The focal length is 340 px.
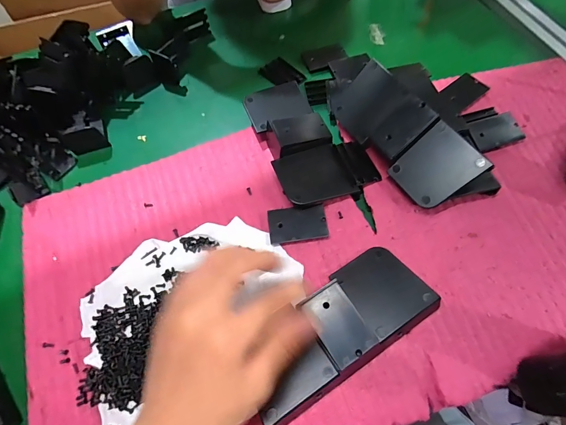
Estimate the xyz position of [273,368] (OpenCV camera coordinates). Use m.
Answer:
(-0.005, 0.098, 0.210)

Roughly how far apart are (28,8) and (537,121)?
5.006ft

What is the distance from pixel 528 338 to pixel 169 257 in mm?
320

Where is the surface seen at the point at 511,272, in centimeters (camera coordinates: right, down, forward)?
(20.4, 5.3, 28.2)

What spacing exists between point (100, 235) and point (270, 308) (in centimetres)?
21.7

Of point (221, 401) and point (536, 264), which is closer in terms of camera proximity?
point (221, 401)

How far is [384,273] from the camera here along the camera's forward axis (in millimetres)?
289

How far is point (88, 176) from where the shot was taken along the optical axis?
1.298 feet

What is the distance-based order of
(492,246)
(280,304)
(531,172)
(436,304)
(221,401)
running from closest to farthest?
(221,401)
(280,304)
(436,304)
(492,246)
(531,172)

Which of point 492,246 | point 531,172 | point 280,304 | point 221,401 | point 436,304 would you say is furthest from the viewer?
point 531,172

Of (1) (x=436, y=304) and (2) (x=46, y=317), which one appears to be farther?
(2) (x=46, y=317)

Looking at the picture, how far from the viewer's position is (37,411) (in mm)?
279

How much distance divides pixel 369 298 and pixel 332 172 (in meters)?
0.132

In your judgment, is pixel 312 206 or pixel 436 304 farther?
pixel 312 206

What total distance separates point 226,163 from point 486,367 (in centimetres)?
31.0

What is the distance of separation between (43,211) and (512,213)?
47.0 cm

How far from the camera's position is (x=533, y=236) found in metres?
0.297

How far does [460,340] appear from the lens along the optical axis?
0.870 ft

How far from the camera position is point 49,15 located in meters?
1.212

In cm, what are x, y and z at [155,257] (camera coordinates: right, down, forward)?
(-11.7, 4.2, 32.4)

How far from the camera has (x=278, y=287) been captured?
23.3 cm

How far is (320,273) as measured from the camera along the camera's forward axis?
304 mm

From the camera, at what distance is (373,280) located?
11.31 inches
